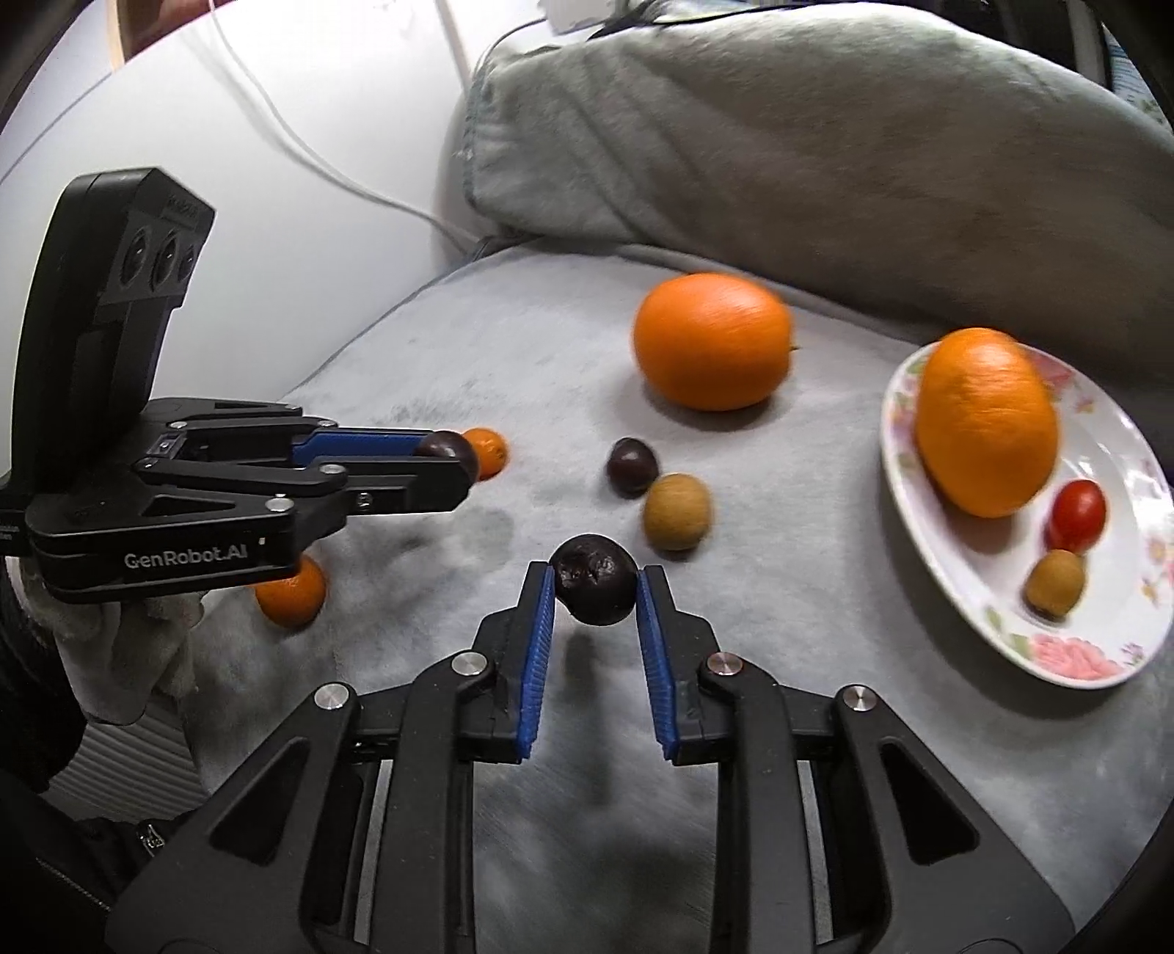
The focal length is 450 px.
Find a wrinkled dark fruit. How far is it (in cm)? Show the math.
Position in the image: (593, 568)
Opposite edges: (587, 534), (605, 624)
Span in pixels = sqrt((605 - 587)^2 + (624 - 534)^2) = 92 px
Actual span ≈ 2.5 cm
Depth = focal length * actual span / span in pixels = 450 * 2.5 / 92 = 12.2 cm
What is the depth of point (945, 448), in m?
0.119
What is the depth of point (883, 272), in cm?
20.1
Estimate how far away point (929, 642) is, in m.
0.113
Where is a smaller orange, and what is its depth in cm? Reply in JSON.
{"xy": [291, 601], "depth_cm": 16.2}
